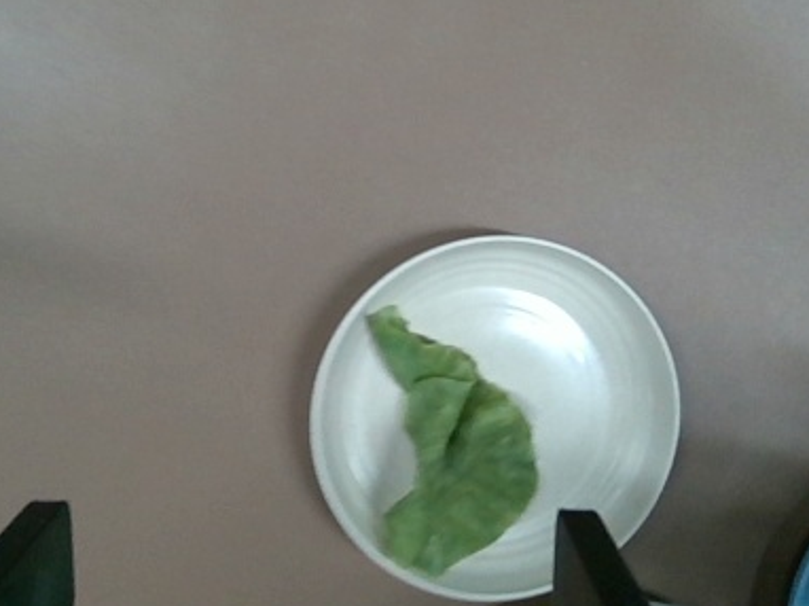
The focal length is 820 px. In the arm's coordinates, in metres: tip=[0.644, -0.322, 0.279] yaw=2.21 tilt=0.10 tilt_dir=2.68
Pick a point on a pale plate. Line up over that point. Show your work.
Pale plate: pixel (551, 325)
Spot straight below the gripper: (304, 330)
Gap right in the image ~ 0.137 m
Gap up in the image ~ -0.001 m
Image right, in the arm's axes = (cos(yaw), sin(yaw)) = (cos(2.21), sin(2.21)) = (-0.597, 0.803)
Image up, in the arm's axes = (-sin(yaw), cos(yaw)) = (-0.803, -0.597)
Move = gap right * image right + gap up * image up = 0.137 * (-0.597, 0.803) + (-0.001) * (-0.803, -0.597) = (-0.081, 0.111) m
Target = tip + move = (0.644, -0.322) + (-0.081, 0.111) = (0.563, -0.211) m
Length of the move = sqrt((-0.081)**2 + 0.111**2) = 0.137 m
Lined up to begin with (within 0.02 m)? 0.137 >= 0.02, so no
